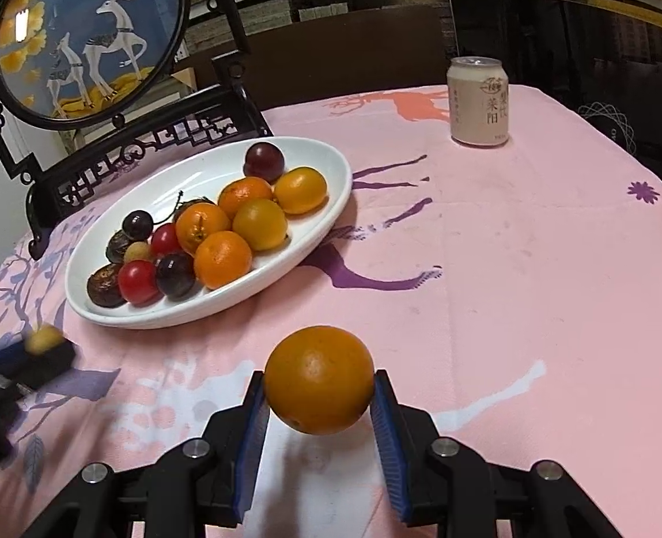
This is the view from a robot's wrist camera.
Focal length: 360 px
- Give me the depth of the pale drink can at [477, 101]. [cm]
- 29.8cm
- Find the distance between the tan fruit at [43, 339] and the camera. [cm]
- 13.1cm
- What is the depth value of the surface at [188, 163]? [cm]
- 36.5cm
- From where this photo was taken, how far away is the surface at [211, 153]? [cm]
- 36.7cm
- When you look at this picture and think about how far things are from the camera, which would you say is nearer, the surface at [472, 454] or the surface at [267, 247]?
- The surface at [472, 454]
